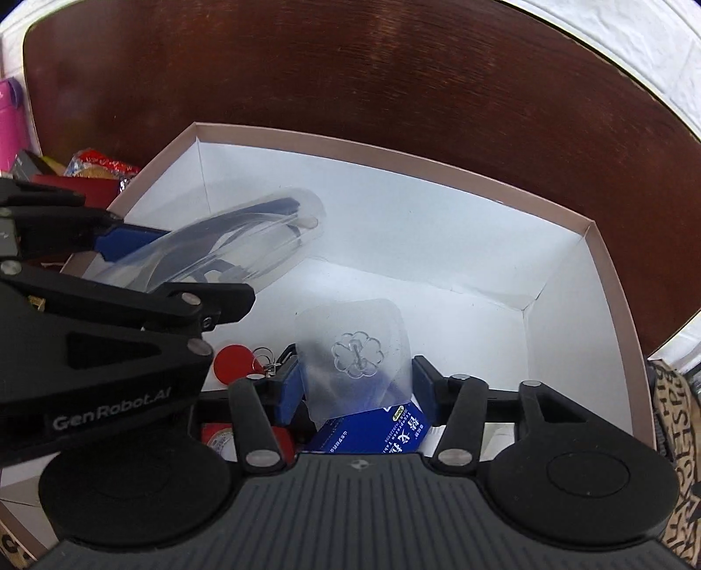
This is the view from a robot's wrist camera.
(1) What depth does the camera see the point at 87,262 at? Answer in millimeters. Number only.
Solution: 123
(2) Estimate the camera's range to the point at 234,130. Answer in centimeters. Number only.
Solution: 19.3
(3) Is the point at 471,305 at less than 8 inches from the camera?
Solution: No
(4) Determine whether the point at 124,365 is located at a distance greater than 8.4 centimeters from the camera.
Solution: No
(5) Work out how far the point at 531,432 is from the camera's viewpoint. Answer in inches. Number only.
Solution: 2.4
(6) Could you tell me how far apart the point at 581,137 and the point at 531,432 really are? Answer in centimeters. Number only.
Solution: 19.9
